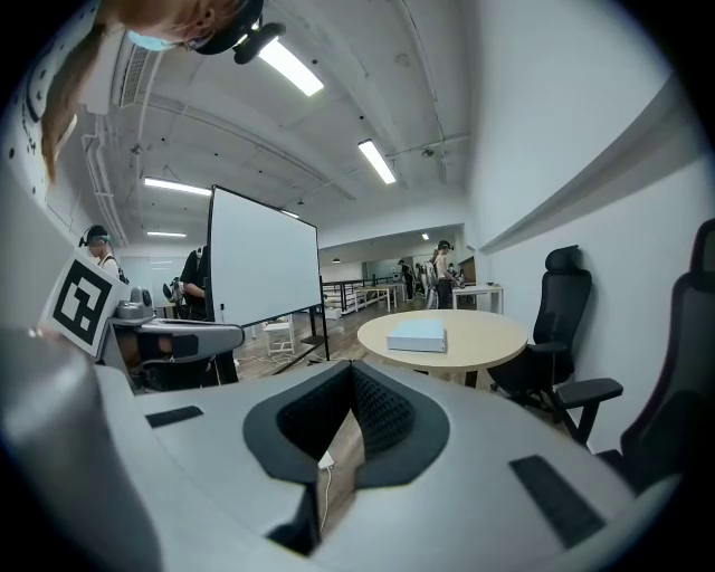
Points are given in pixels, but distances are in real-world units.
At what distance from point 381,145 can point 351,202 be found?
218.5cm

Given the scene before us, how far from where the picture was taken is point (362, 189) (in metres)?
4.13

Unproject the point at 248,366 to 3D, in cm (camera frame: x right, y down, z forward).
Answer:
(-147.0, 118.0, 196.9)

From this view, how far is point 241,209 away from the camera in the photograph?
1.03 metres

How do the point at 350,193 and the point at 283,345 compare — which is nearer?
the point at 283,345

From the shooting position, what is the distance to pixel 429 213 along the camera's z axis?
3.66 meters

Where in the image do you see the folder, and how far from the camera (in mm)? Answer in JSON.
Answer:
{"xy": [418, 334], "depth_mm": 699}

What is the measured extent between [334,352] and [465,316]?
1930mm

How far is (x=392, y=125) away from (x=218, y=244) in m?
2.74

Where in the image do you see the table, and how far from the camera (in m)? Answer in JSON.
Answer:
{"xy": [479, 332], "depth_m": 0.751}

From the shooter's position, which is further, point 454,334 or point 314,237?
point 314,237

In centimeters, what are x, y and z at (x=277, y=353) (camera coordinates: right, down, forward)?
(-123.0, 114.3, 243.1)

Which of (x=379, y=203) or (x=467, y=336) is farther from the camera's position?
(x=379, y=203)

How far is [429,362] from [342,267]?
545.1 cm

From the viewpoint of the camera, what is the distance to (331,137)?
234.2 cm

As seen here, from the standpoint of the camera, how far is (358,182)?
3811mm

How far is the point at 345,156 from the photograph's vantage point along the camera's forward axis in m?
2.87

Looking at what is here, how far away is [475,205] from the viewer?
2.65 m

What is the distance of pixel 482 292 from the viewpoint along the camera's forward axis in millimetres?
2267
